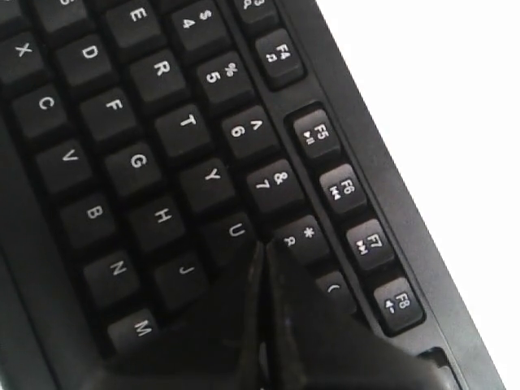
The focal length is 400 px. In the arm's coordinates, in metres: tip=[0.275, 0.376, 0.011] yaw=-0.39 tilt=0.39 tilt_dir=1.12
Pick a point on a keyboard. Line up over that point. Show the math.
Keyboard: pixel (131, 171)
Going straight down, the gripper lands at: (264, 288)
Offset right in the image ≈ -0.042 m
Offset up in the image ≈ 0.036 m
Image right, in the arm's axes = (cos(yaw), sin(yaw)) = (cos(-0.39), sin(-0.39)) = (0.925, -0.380)
Image up, in the arm's axes = (-sin(yaw), cos(yaw)) = (0.380, 0.925)
Move = offset right × image right + offset up × image up = -0.042 × (0.925, -0.380) + 0.036 × (0.380, 0.925) = (-0.025, 0.049) m
New position = tip + move = (0.275, 0.376) + (-0.025, 0.049) = (0.250, 0.425) m
Length of the move = √((-0.025)² + 0.049²) = 0.055 m
Already lined up (within 0.02 m)? 0.055 ≥ 0.02, so no
